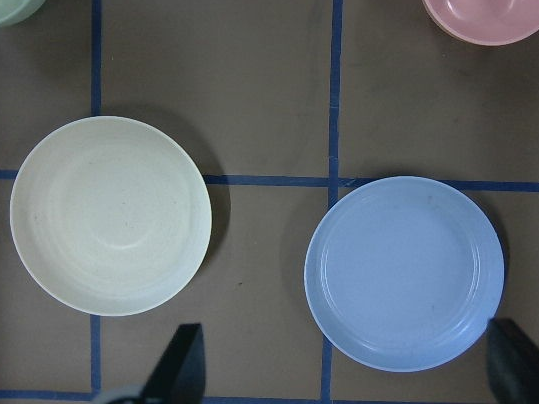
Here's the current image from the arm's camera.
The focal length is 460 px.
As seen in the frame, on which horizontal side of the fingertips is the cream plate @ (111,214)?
left
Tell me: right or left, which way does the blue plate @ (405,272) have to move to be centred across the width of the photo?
left
